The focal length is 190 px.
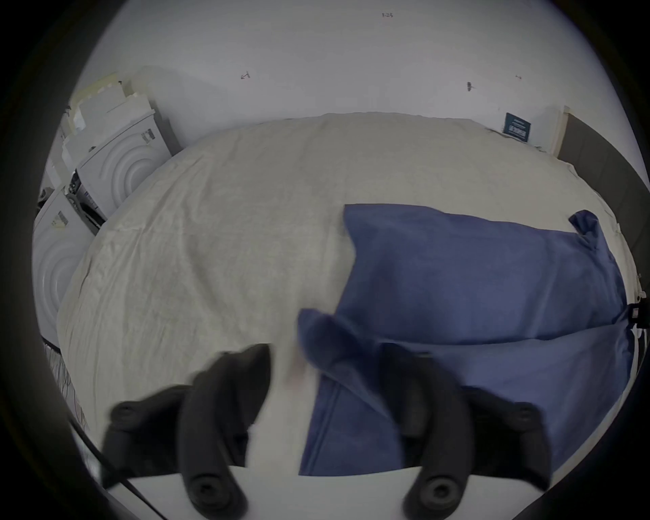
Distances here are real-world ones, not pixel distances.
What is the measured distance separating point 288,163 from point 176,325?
11.80 inches

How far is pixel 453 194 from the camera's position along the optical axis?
0.213m

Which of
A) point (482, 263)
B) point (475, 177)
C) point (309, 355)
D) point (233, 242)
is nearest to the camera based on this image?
point (309, 355)

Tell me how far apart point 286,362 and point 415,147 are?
40.4 centimetres

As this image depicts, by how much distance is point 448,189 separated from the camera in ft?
0.719

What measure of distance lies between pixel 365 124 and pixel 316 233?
44.7 cm

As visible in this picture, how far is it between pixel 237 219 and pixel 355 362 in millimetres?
215

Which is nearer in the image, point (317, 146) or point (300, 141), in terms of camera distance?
point (317, 146)

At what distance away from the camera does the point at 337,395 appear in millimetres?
106

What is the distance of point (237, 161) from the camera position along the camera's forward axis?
0.366 meters

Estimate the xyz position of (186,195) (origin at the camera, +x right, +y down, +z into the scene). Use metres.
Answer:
(-0.287, -0.135, 0.315)

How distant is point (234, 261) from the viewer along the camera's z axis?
0.189m

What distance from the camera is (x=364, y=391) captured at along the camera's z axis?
0.101 metres

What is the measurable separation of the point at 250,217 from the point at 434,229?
215 millimetres

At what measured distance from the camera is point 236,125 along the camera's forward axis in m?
0.764

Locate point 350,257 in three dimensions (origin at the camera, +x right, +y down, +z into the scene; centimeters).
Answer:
(2.2, -0.3, 17.3)

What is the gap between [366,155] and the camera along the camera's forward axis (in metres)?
0.295

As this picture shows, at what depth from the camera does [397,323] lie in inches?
5.10

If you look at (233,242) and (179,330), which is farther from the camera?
(233,242)

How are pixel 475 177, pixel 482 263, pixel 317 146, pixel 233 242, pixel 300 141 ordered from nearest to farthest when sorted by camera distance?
1. pixel 482 263
2. pixel 233 242
3. pixel 475 177
4. pixel 317 146
5. pixel 300 141

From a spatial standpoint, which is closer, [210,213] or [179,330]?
[179,330]

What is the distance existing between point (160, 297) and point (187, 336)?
0.080 m

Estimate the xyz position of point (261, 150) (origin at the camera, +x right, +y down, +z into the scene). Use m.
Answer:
(-0.150, -0.256, 0.385)
